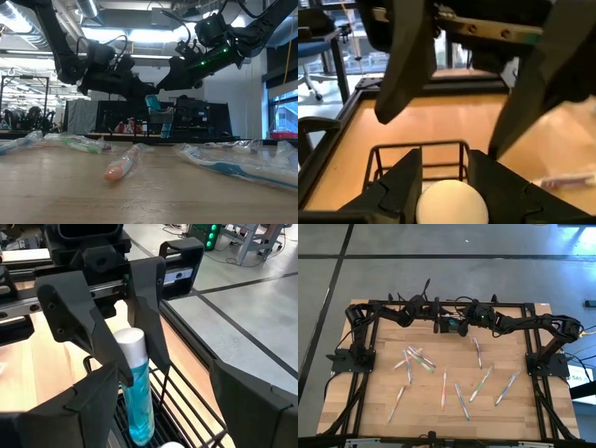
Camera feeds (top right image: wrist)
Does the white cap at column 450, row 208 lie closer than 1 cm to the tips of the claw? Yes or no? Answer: No
